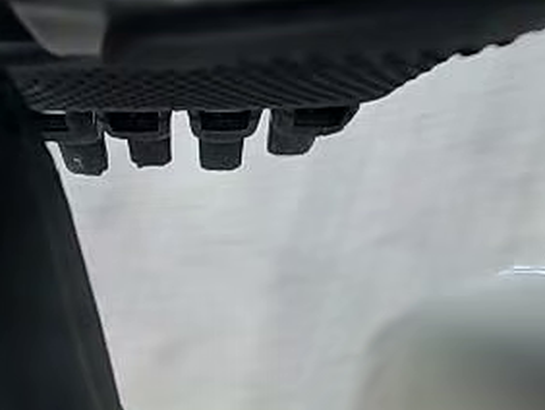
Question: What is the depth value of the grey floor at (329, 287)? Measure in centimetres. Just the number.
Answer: 65.6

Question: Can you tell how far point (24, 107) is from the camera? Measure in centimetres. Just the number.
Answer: 6.5

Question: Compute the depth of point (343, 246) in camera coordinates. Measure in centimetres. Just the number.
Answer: 66.5

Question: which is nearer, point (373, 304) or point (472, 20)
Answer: point (472, 20)

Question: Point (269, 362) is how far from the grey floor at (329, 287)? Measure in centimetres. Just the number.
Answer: 10.9

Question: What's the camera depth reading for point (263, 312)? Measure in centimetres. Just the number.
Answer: 67.3

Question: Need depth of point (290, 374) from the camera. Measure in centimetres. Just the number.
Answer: 64.3

